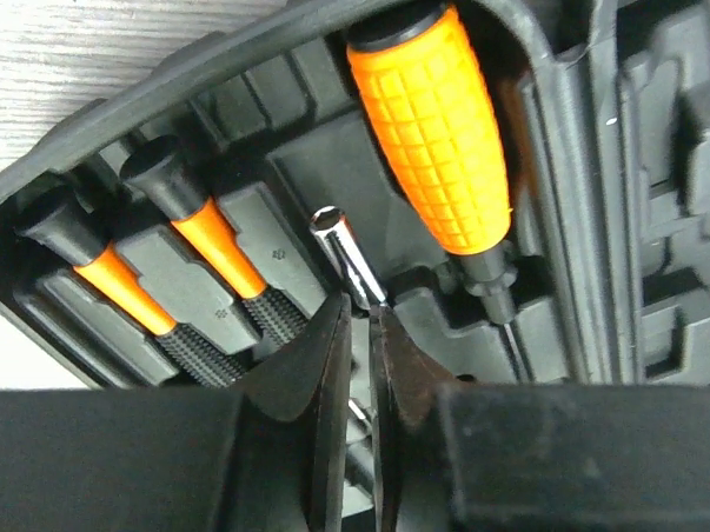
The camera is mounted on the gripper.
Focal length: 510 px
[request] in this photo, which way does the large orange-handled screwdriver at [410, 54] have to slide to end up at the stubby screwdriver at [157, 172]: right or left?
[reply] Left
[request] In which horizontal direction in the image should the gripper be moved to line up with the tool case at [677, 81]?
[reply] Right
[request] In the frame, which way do you look from the stubby screwdriver at [157, 172] to find the large orange-handled screwdriver at [410, 54]: down or up?
[reply] Up
